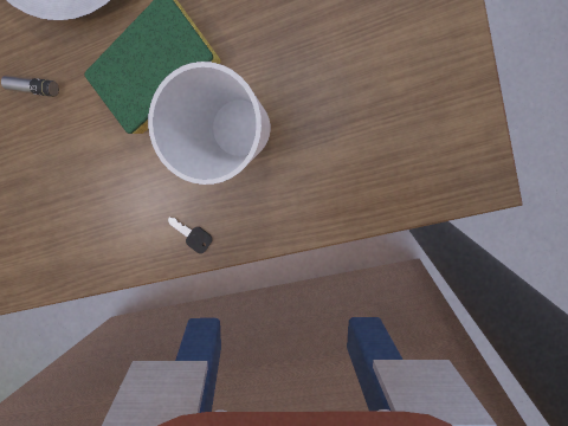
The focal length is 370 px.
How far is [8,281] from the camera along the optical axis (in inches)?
15.08

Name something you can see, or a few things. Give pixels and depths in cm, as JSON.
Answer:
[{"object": "key", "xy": [193, 236], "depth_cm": 33.7}, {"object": "cup", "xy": [206, 123], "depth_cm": 30.1}, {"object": "battery", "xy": [30, 85], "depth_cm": 32.0}, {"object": "sponge", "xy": [147, 62], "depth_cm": 29.0}]

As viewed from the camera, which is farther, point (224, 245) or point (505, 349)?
point (505, 349)

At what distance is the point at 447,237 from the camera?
0.77m

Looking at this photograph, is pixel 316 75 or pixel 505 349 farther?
pixel 505 349

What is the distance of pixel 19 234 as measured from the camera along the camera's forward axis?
0.37 meters

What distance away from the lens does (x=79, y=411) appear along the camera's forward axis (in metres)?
0.73

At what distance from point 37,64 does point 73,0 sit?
2.88 inches

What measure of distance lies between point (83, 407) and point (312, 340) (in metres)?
0.49

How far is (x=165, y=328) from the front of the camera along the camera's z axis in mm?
1052

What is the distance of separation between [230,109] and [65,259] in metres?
0.23

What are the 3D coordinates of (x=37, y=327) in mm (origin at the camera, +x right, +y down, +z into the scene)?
(-938, 434, 1349)

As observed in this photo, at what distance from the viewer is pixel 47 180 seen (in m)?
0.35

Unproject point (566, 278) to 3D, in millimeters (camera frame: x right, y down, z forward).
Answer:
(742, 174, 1043)

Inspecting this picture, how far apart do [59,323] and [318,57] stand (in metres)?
1.45

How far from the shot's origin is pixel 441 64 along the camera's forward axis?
0.931ft

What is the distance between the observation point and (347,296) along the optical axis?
955 millimetres

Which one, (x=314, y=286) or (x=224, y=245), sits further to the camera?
(x=314, y=286)
